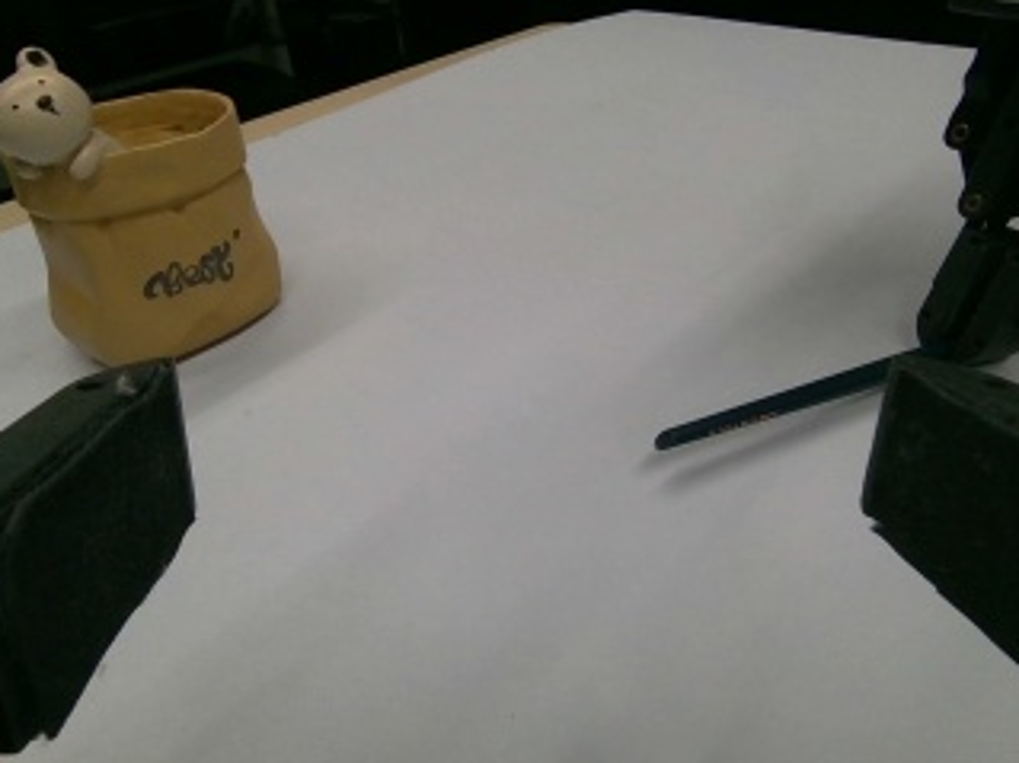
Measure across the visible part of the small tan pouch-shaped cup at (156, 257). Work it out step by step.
Real span ≈ 10.0 cm
Opposite edges: (111, 103), (184, 351)
Span in the image = sqrt((184 - 111)^2 + (351 - 103)^2) = 259 px
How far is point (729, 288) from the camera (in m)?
0.272
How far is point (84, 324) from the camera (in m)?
0.239
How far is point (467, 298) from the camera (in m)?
0.278
